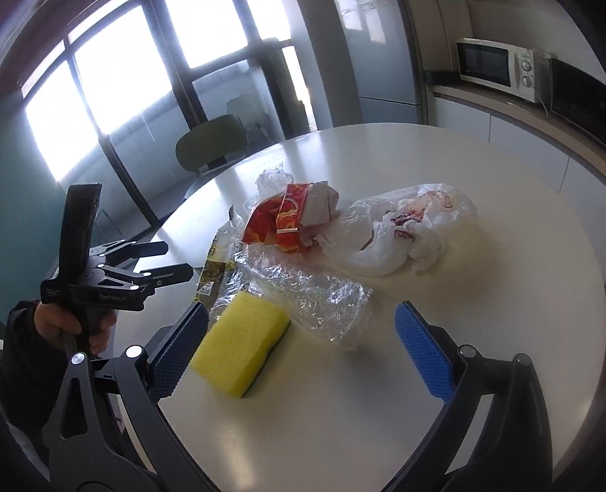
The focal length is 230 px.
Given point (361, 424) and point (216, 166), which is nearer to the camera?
point (361, 424)

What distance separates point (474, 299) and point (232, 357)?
0.691 ft

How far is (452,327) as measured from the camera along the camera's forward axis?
152 millimetres

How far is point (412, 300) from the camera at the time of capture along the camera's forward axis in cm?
18.2

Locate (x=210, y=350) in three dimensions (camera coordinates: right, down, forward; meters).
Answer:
(-0.077, 0.092, 0.170)

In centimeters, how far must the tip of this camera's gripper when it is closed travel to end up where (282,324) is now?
6.4

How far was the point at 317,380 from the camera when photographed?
0.512 ft

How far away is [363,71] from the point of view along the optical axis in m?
1.06

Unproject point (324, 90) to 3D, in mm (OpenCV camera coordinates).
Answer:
(153, -1021, 1342)

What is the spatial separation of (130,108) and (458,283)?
244.6 centimetres

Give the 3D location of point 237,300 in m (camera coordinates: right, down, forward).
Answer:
(-0.058, 0.054, 0.202)

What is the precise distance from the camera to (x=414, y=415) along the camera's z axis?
11.4cm

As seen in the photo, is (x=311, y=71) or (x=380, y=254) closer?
(x=380, y=254)

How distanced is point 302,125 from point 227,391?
2087mm

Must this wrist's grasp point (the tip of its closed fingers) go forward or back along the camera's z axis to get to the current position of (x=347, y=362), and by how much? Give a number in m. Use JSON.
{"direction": "forward", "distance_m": 0.032}

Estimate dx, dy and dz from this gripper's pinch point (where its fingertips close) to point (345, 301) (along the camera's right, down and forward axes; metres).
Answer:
(0.033, 0.010, 0.041)

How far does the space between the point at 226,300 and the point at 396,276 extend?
0.560 feet

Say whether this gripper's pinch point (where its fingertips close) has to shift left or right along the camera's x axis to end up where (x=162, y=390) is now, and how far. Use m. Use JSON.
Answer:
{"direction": "left", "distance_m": 0.054}

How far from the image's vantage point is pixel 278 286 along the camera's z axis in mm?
198

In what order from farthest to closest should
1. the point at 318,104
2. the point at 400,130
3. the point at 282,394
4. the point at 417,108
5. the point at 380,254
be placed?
the point at 318,104, the point at 417,108, the point at 400,130, the point at 380,254, the point at 282,394

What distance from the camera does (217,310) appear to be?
0.22 meters

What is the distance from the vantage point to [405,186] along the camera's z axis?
30.2 cm

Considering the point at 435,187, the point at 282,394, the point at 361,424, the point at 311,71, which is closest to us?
the point at 361,424

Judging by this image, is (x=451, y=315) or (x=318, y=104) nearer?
(x=451, y=315)

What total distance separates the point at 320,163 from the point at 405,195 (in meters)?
0.22

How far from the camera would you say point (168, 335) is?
0.259ft

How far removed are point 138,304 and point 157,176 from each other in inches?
97.94
